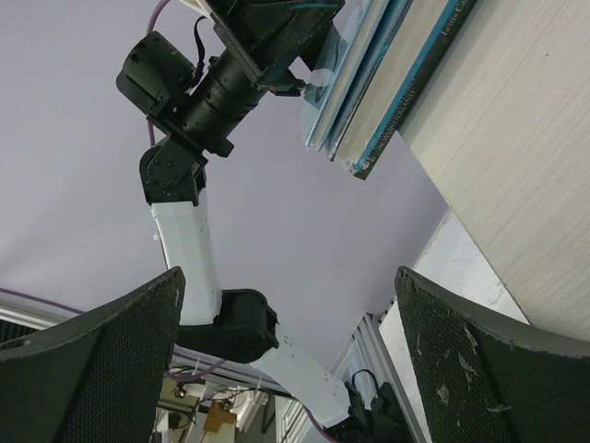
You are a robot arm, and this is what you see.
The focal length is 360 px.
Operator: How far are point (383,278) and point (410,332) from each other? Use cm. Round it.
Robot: 79 cm
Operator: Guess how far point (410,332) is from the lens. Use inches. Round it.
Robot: 5 in
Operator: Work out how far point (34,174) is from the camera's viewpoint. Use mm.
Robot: 747 mm
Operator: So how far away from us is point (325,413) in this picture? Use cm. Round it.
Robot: 58 cm
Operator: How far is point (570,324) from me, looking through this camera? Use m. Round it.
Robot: 0.09 m
